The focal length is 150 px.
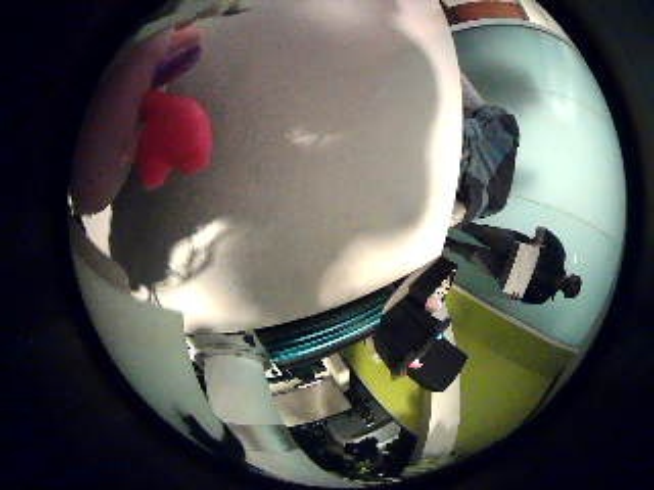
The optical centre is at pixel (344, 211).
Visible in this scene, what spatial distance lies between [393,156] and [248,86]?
125 mm

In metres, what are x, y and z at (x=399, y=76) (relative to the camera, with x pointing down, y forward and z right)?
(-0.127, 0.114, 0.052)

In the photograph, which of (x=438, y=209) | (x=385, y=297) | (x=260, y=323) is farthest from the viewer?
(x=385, y=297)

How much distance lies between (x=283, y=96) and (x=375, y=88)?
76 millimetres

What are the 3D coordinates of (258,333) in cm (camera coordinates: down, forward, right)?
(17.2, 15.0, -11.8)

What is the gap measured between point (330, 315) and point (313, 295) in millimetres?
123

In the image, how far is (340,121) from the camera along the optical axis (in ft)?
0.330

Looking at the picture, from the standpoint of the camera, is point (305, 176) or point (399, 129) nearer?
point (305, 176)

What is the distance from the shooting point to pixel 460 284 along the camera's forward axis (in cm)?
157.5

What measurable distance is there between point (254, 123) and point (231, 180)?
0.036 meters

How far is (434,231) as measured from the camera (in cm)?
21.2

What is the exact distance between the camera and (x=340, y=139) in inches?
4.11

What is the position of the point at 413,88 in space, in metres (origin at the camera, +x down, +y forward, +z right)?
(-0.125, 0.126, 0.072)

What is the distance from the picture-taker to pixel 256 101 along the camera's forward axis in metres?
0.071

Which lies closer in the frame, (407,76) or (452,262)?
(407,76)

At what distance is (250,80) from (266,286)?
14.4cm

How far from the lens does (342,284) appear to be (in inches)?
5.60

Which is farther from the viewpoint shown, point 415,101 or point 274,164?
point 415,101

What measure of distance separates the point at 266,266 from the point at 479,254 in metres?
1.544

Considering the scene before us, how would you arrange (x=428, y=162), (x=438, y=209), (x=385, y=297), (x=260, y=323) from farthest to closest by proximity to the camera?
(x=385, y=297), (x=438, y=209), (x=428, y=162), (x=260, y=323)

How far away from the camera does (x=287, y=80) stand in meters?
0.075

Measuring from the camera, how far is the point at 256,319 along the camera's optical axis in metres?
0.104

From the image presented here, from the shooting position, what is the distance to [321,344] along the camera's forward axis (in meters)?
0.220
